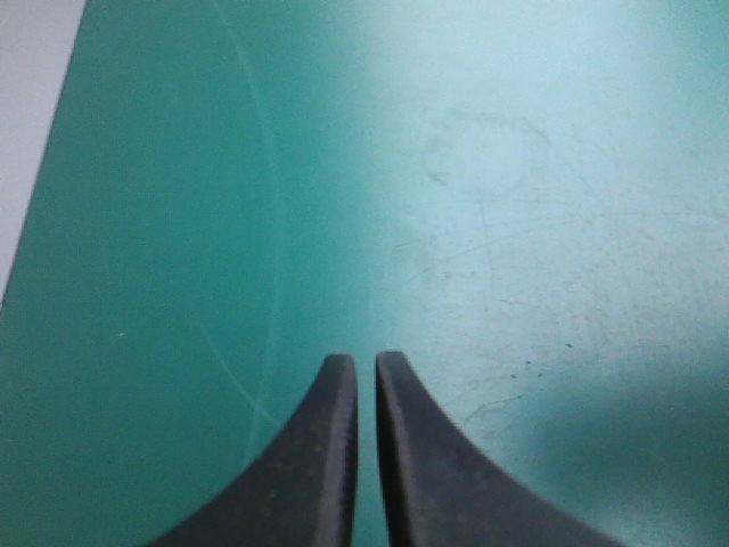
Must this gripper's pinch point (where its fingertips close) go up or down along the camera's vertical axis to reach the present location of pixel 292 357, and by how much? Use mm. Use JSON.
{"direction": "down", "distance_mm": 46}

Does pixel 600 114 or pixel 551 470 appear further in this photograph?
pixel 600 114

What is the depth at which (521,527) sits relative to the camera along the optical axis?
6.0 centimetres

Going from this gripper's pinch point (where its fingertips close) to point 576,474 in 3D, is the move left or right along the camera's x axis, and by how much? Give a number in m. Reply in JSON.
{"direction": "right", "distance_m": 0.130}

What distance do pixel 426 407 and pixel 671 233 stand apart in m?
0.38

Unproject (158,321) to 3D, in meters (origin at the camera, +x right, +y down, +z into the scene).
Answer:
(-0.145, 0.055, 0.409)

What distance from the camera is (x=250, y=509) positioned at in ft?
0.22

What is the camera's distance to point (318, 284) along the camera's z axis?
41.2cm

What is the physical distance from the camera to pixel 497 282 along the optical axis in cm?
40.2

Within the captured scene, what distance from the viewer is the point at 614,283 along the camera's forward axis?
396 millimetres

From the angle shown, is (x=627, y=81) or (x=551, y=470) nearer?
(x=551, y=470)

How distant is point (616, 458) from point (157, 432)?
0.29 metres

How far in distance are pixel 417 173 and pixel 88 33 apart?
0.35 m

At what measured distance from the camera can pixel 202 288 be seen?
0.42 m

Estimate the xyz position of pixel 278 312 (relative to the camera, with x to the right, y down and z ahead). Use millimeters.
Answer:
(-59, 48, 405)

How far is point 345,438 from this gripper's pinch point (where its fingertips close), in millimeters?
33

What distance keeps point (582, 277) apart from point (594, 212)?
0.05 metres

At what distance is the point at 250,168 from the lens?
1.514 feet

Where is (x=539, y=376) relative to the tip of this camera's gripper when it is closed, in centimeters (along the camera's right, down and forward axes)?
(11.6, 5.5, 25.2)

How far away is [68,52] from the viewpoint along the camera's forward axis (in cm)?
53.5

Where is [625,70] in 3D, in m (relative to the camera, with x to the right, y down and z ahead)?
(0.222, -0.147, 0.475)

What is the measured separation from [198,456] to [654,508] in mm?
280

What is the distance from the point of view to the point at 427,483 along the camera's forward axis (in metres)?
0.07
